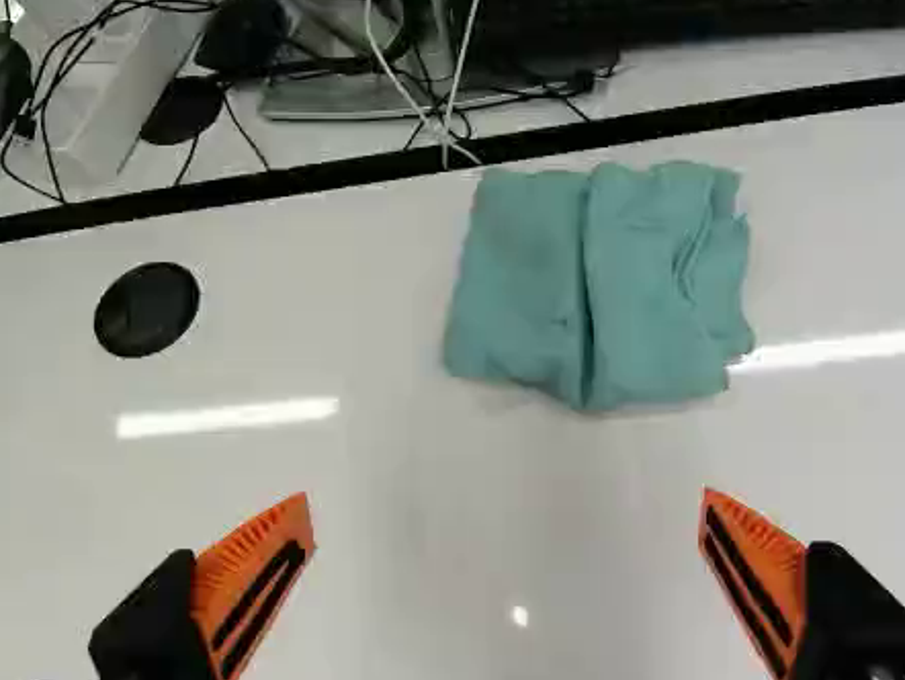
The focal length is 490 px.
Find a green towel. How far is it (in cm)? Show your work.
Position in the image: (596, 295)
Edges: (454, 293), (743, 281)
Size in the image = √((743 - 454)² + (293 - 281)²) = 289 px
True size ≈ 21.4 cm
Depth = focal length × true size / size in the image = 490 × 21.4 / 289 = 36.3 cm
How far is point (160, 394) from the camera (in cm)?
37.6
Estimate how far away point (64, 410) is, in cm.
37.8
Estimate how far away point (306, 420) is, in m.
0.359
